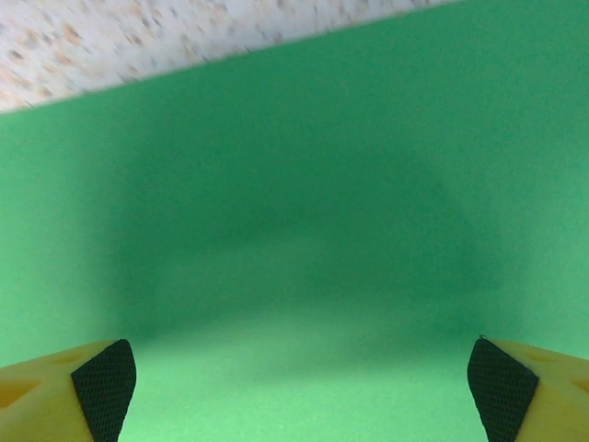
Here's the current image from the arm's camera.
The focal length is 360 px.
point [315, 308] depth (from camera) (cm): 10.8
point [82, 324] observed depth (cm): 10.9
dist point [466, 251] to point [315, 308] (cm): 4.8
